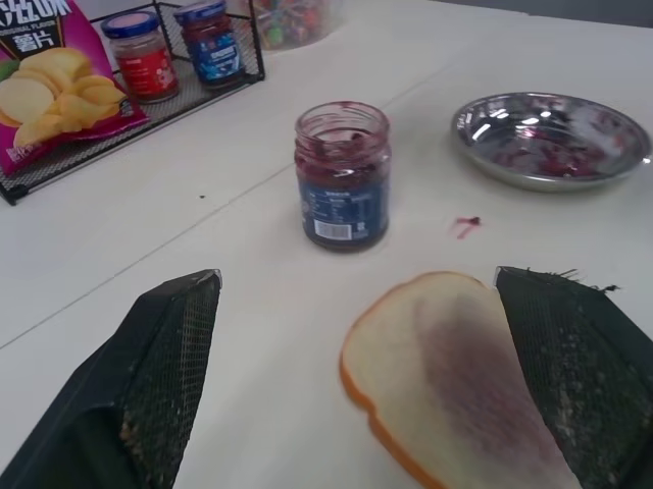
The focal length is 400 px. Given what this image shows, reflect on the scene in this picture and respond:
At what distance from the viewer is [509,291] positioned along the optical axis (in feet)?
0.310

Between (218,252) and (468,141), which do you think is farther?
(468,141)

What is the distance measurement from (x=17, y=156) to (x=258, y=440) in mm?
344

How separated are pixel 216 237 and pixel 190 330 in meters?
0.219

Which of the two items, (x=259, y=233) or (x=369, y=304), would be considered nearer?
(x=369, y=304)

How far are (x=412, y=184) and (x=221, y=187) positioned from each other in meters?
0.156

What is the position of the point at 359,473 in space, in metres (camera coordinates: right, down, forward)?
(0.015, 0.099, 0.174)

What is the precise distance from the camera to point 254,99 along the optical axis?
464 mm

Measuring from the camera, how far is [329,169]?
0.230 metres

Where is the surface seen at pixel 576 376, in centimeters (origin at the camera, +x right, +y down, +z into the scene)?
(4.4, 2.3, 6.9)

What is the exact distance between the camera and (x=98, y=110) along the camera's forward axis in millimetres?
384

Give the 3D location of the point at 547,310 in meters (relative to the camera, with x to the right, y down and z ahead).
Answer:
(0.044, 0.013, 0.079)

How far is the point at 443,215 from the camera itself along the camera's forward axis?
0.957 ft

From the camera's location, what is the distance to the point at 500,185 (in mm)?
310

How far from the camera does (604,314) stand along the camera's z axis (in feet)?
0.222

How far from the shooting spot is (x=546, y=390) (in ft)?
0.260

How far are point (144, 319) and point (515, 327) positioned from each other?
0.257ft

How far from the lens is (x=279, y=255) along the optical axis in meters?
0.276

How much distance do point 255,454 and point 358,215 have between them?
14.0cm

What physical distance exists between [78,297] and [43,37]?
230 millimetres

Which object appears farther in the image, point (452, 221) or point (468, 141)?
point (468, 141)

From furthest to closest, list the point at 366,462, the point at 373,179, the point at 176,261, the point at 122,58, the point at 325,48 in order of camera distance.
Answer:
the point at 325,48 → the point at 122,58 → the point at 176,261 → the point at 373,179 → the point at 366,462

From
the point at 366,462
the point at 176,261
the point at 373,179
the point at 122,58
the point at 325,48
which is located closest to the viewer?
the point at 366,462
